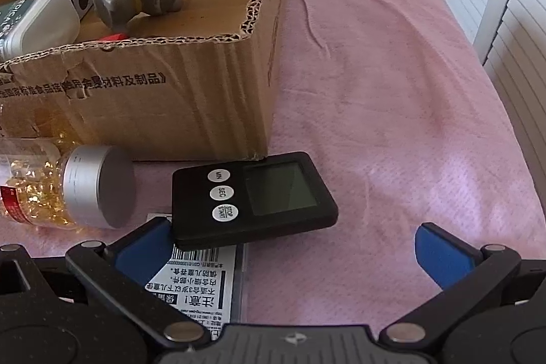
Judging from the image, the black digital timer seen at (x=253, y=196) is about 0.066m long.
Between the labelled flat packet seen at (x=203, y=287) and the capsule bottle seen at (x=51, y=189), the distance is 0.083m.
